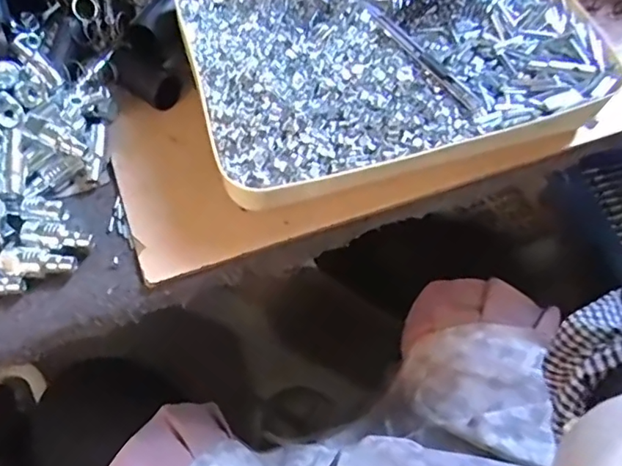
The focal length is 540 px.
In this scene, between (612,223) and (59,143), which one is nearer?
(59,143)

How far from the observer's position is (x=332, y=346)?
0.90m

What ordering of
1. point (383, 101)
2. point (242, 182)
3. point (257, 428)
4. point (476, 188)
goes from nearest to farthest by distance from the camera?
point (242, 182), point (383, 101), point (476, 188), point (257, 428)

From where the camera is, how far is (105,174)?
1.411ft

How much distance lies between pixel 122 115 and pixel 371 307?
0.49m

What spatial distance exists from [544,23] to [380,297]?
1.461 ft

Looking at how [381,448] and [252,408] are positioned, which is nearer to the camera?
[381,448]

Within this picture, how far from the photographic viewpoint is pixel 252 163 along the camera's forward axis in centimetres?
37.5

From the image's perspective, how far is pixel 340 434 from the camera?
620 mm

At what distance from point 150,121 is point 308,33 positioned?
0.513 ft

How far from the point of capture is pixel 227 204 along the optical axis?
401 millimetres

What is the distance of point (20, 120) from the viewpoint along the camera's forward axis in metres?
0.42

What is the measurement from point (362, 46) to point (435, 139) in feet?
0.35

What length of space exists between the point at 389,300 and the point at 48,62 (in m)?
0.56

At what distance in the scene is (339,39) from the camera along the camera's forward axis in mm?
445

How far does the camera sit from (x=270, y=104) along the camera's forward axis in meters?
0.39

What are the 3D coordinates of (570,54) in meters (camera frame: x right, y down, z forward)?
(0.204, -0.141, 0.451)

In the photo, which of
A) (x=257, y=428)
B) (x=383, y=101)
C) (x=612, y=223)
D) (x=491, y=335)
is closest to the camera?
(x=383, y=101)

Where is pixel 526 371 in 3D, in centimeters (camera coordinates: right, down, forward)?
(19.8, 12.9, 51.5)

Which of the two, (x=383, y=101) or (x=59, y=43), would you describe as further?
(x=59, y=43)

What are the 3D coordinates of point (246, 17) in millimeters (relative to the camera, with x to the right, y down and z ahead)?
(-57, -185, 462)

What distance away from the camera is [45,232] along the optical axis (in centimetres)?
38.2

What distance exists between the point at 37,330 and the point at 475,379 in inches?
15.65
